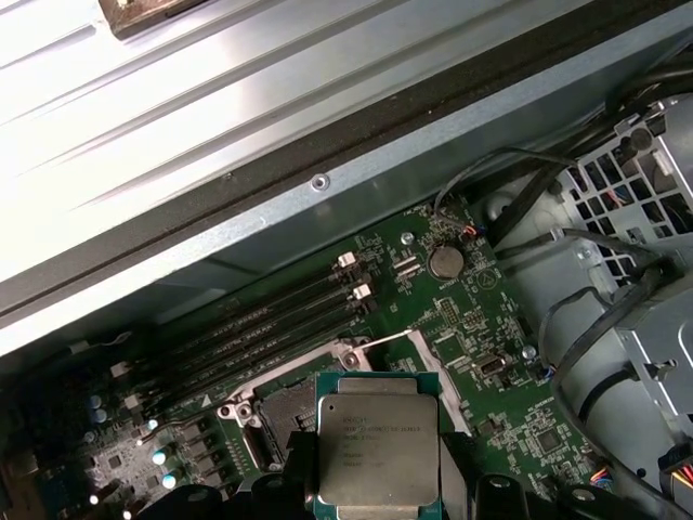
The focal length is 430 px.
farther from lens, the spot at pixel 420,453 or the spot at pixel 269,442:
The spot at pixel 269,442
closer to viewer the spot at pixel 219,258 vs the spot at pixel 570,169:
The spot at pixel 219,258
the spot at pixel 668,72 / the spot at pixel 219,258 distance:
0.210 meters
